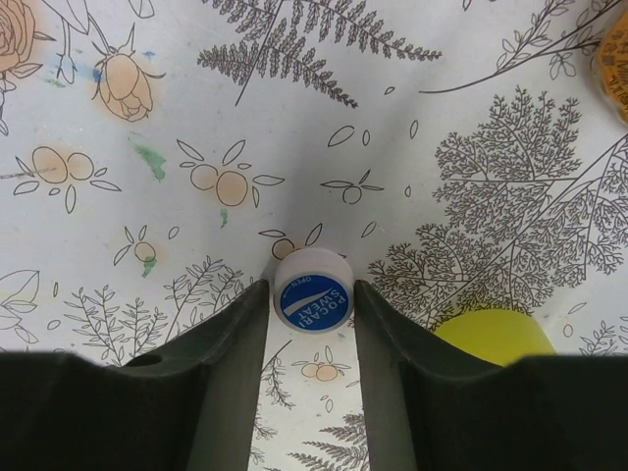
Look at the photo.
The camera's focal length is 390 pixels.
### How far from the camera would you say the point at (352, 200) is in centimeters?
13.5 centimeters.

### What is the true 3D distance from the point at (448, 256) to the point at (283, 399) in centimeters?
10.3 centimeters.

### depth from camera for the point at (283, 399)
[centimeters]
18.3 centimeters.

